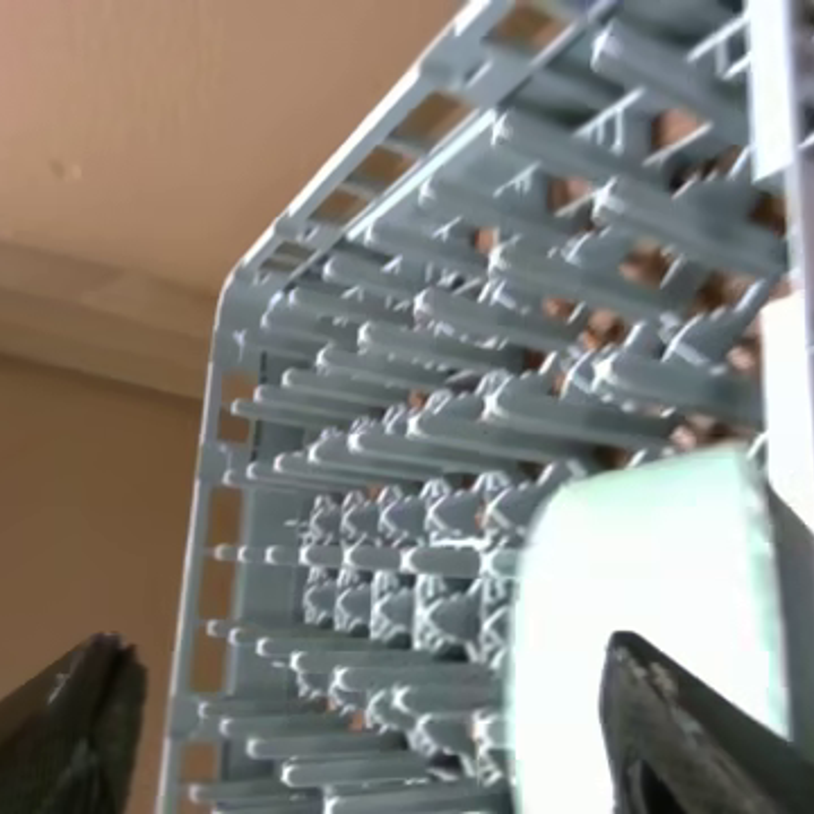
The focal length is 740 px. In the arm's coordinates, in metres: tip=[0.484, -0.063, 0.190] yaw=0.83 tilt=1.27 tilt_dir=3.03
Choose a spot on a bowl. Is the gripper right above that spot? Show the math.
Bowl: pixel (641, 611)
Where the gripper would land: (794, 689)
Error right in the image ≈ -0.016 m
Error up in the image ≈ 0.015 m
Image right, in the arm's axes = (cos(yaw), sin(yaw)) = (cos(0.83), sin(0.83)) = (0.675, 0.738)
Image up, in the arm's axes = (-sin(yaw), cos(yaw)) = (-0.738, 0.675)
Move = error right × image right + error up × image up = -0.016 × (0.675, 0.738) + 0.015 × (-0.738, 0.675) = (-0.022, -0.002) m
Goal = tip + move = (0.484, -0.063) + (-0.022, -0.002) = (0.462, -0.065) m
Length of the move = √((-0.022)² + (-0.002)²) = 0.022 m
Lined up (within 0.02 m)? 0.022 ≥ 0.02, so no
